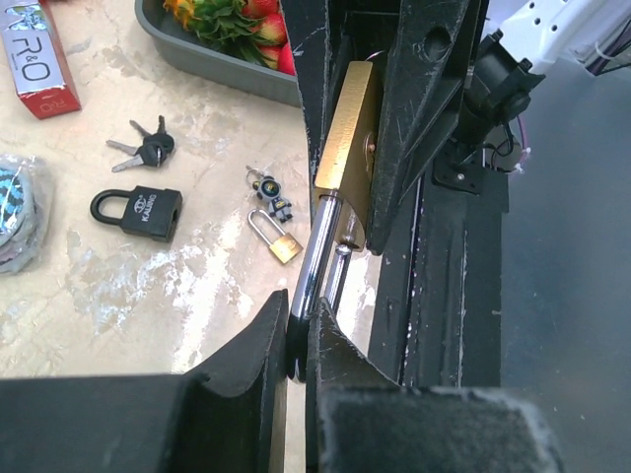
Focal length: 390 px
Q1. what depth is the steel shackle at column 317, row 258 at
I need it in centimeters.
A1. 12.7 cm

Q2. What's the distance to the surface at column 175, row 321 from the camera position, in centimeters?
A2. 38.4 cm

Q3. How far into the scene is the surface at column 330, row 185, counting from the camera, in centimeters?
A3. 12.1 cm

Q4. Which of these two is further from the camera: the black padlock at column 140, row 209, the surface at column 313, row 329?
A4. the black padlock at column 140, row 209

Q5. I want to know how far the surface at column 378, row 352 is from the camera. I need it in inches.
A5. 16.3 in

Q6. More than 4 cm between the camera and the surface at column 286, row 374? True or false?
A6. true

